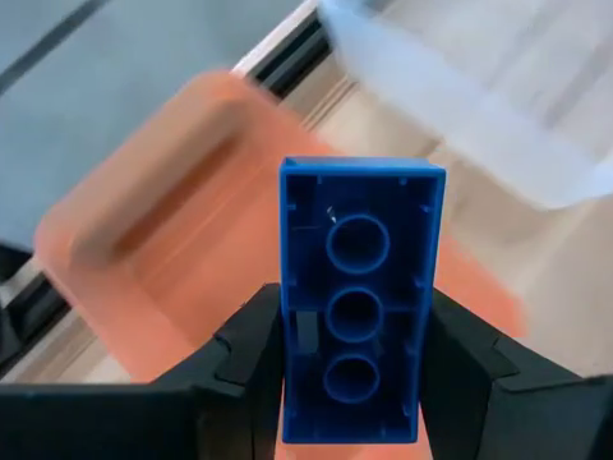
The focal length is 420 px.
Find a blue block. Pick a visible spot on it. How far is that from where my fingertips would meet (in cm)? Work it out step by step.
Where the fingertips would meet: at (347, 306), depth ≈ 11.0 cm
Blue block: at (362, 203), depth ≈ 8.3 cm
Forward = object depth - fingertip depth = 8.3 - 11.0 = -2.7 cm
Right of the fingertips ≈ 0.0 cm
Down from the fingertips ≈ -2.5 cm
Straight-line distance = √(forward² + right² + down²) = √((-2.7)² + 0.0² + (-2.5)²) = 3.7 cm
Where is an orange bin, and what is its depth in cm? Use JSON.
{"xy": [157, 237], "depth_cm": 24.9}
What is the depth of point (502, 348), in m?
0.072
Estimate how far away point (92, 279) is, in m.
0.220
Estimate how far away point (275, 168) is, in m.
0.254
